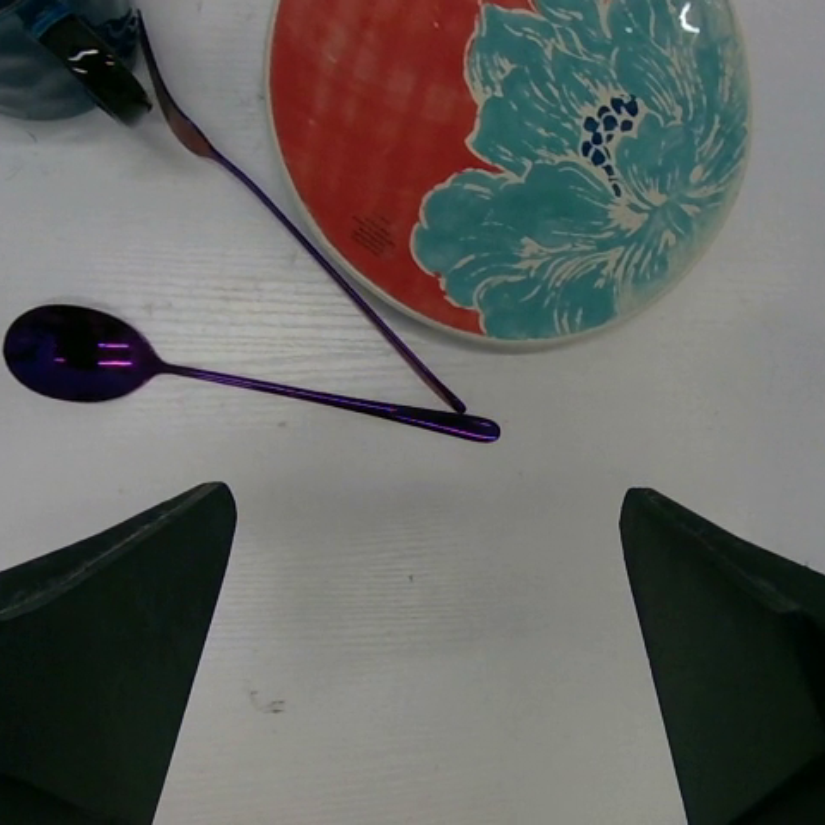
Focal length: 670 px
which way to nudge the arm for the teal flower at [511, 155], left or right Right
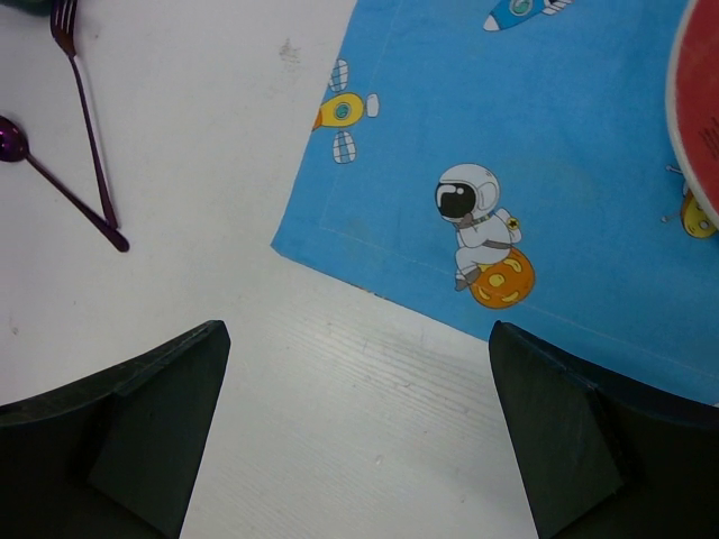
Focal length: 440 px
which way to nudge the arm for the red plate at [699, 101], left or right Right
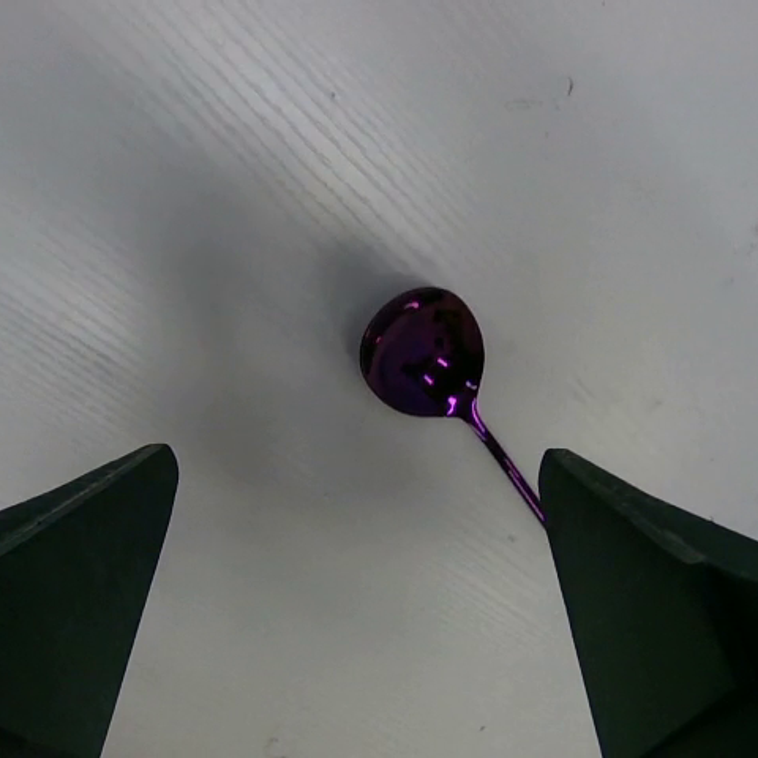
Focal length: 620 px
which way to nudge the arm for the purple spoon at [424, 352], left or right Right
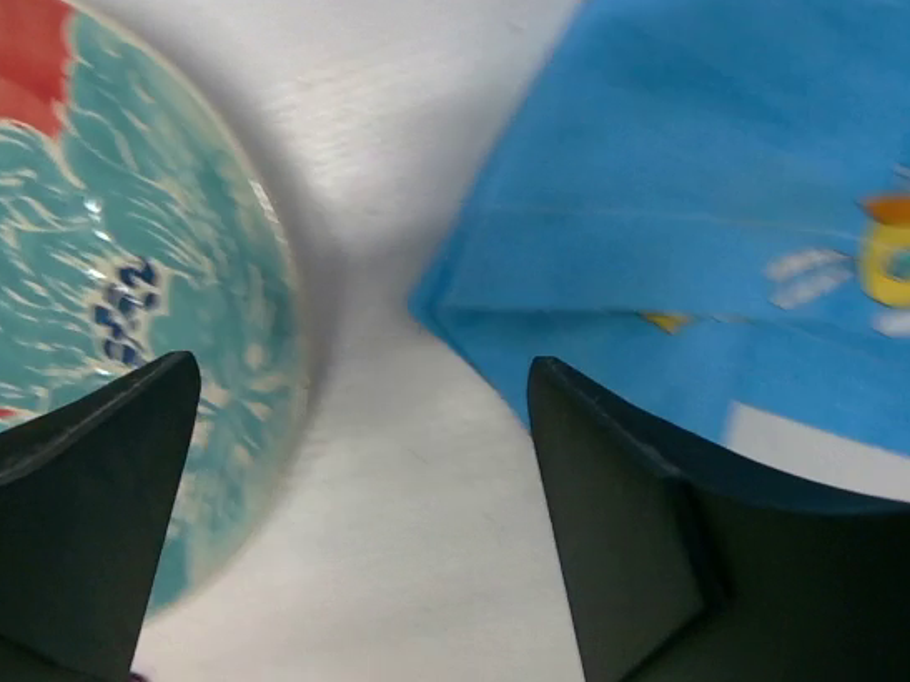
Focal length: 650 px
which way to nudge the arm for the red-and-teal plate at [45, 215], left or right Left
